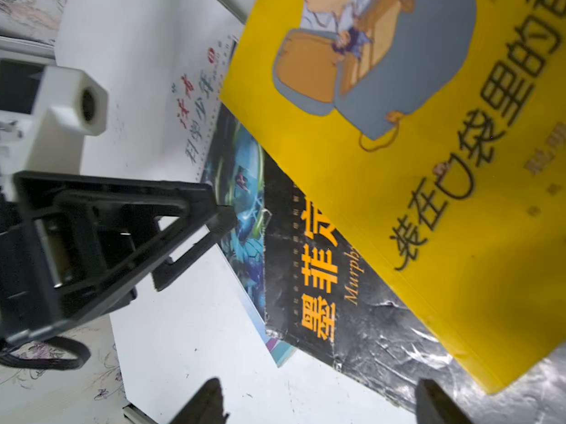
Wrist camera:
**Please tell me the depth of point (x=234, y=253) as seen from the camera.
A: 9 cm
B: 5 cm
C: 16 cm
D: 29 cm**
D

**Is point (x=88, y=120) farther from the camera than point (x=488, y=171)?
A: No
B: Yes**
B

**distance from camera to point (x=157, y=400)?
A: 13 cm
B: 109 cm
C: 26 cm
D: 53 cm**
D

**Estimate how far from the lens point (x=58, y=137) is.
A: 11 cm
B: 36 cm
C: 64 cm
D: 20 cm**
D

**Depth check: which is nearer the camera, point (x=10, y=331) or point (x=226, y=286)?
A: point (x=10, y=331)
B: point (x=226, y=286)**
A

